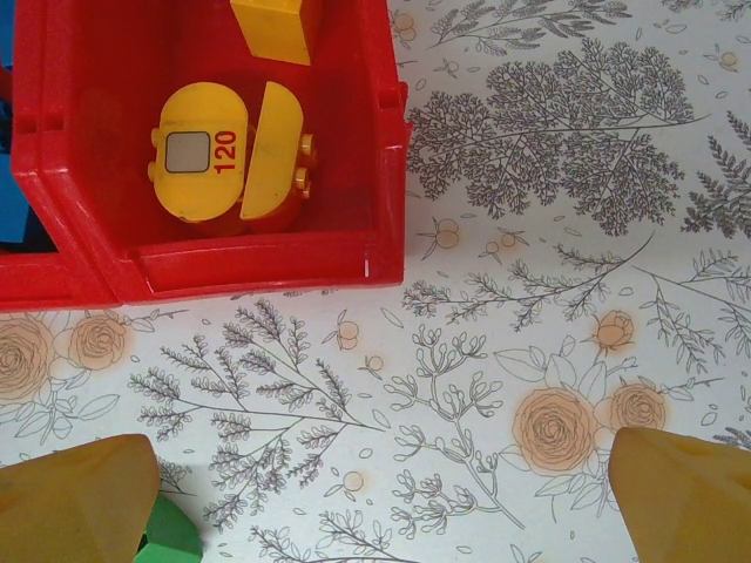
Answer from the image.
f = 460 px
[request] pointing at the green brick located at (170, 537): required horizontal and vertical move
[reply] left: 87 mm, down: 105 mm
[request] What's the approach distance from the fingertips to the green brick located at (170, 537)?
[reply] 57 mm
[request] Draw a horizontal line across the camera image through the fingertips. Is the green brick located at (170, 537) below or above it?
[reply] below
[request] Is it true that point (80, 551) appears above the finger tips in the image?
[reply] no
